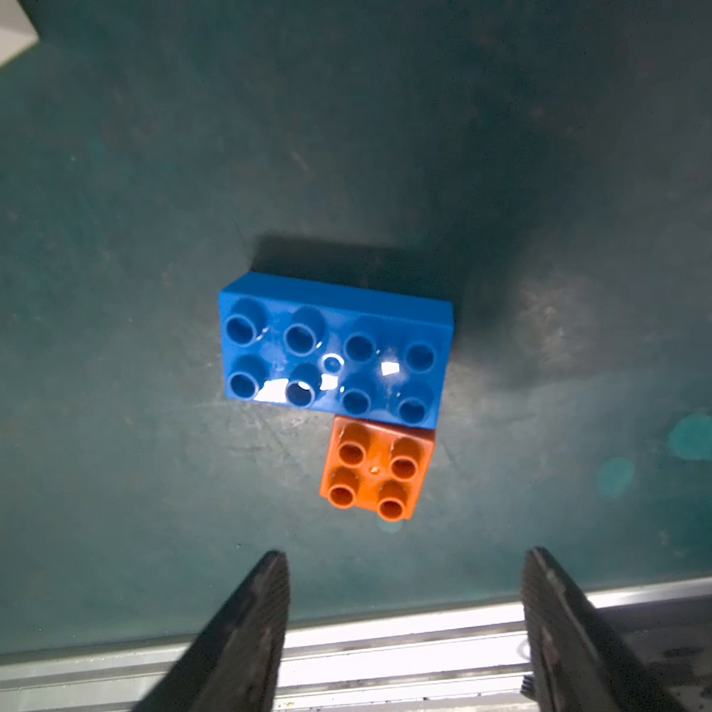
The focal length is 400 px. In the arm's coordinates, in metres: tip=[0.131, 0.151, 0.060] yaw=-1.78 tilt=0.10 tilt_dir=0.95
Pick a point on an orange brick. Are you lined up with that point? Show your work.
Orange brick: pixel (377, 469)
Going straight down, the gripper lands at: (404, 476)
Offset right in the image: about -0.009 m
Offset up in the image: about 0.000 m
Image right, in the arm's axes = (cos(yaw), sin(yaw)) = (cos(-1.78), sin(-1.78)) = (-0.208, -0.978)
Image up, in the arm's axes = (-sin(yaw), cos(yaw)) = (0.978, -0.208)
Move = offset right * image right + offset up * image up = -0.009 * (-0.208, -0.978) + 0.000 * (0.978, -0.208) = (0.002, 0.009) m
New position = tip + move = (0.131, 0.151) + (0.002, 0.009) = (0.133, 0.160) m
Length of the move = sqrt(0.002^2 + 0.009^2) = 0.009 m
Lined up (within 0.02 m)? 0.009 < 0.02, so yes
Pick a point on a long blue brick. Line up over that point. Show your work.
Long blue brick: pixel (335, 352)
Going straight down, the gripper lands at: (404, 476)
Offset right in the image: about -0.021 m
Offset up in the image: about 0.040 m
Image right, in the arm's axes = (cos(yaw), sin(yaw)) = (cos(-1.78), sin(-1.78)) = (-0.208, -0.978)
Image up, in the arm's axes = (-sin(yaw), cos(yaw)) = (0.978, -0.208)
Move = offset right * image right + offset up * image up = -0.021 * (-0.208, -0.978) + 0.040 * (0.978, -0.208) = (0.043, 0.012) m
New position = tip + move = (0.131, 0.151) + (0.043, 0.012) = (0.174, 0.163) m
Length of the move = sqrt(0.043^2 + 0.012^2) = 0.045 m
Lined up before moving (within 0.02 m)? 0.045 >= 0.02, so no
